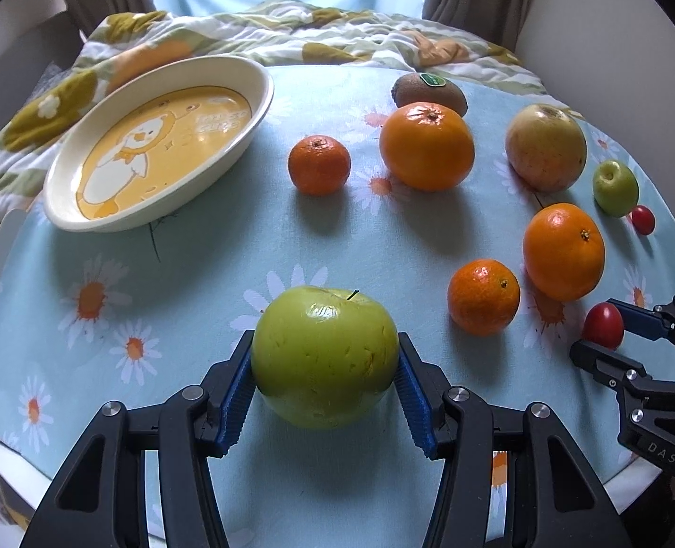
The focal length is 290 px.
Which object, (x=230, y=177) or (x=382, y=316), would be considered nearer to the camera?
(x=382, y=316)

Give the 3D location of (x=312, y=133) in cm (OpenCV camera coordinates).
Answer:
(-1.8, -10.3, 19.5)

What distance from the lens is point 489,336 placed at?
13.8 centimetres

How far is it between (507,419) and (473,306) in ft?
0.190

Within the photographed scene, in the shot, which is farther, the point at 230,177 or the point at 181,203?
the point at 230,177

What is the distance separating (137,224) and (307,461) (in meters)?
0.153

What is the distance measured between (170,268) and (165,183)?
0.209ft

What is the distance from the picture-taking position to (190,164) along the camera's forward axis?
0.560 ft

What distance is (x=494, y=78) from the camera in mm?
610

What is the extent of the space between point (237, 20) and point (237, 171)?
83.0 cm

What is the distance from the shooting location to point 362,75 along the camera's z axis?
0.240 meters

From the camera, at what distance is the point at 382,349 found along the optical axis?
9.4 cm

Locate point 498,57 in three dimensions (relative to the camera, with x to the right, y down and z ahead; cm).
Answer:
(57.2, -74.2, 68.6)

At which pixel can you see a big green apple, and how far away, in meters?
[324,356], 0.084 meters

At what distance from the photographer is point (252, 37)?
0.597 m

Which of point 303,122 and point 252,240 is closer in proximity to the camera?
point 252,240

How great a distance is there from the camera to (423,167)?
14.6cm

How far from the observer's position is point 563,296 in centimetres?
12.9
